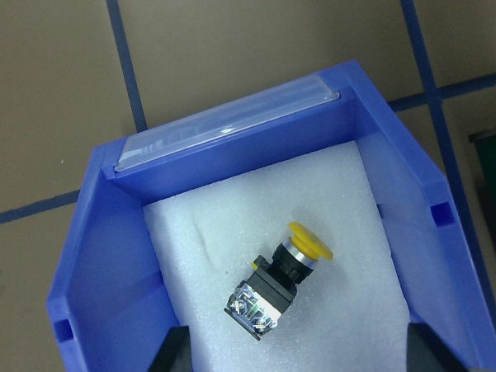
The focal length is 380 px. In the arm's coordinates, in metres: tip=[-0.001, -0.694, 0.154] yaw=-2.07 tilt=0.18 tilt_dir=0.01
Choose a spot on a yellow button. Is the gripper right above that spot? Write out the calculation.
Yellow button: at (281, 276)
Spot straight below the gripper: (299, 289)
Gap right in the image ≈ -0.012 m
Gap up in the image ≈ 0.010 m
Image right, in the arm's axes = (cos(yaw), sin(yaw)) = (cos(-2.07), sin(-2.07)) = (-0.479, -0.878)
Image up, in the arm's axes = (-sin(yaw), cos(yaw)) = (0.878, -0.479)
Move = gap right * image right + gap up * image up = -0.012 * (-0.479, -0.878) + 0.010 * (0.878, -0.479) = (0.015, 0.006) m
New position = tip + move = (-0.001, -0.694) + (0.015, 0.006) = (0.014, -0.688) m
Distance to move = sqrt(0.015^2 + 0.006^2) = 0.016 m
Lined up (within 0.02 m)? 0.016 < 0.02, so yes
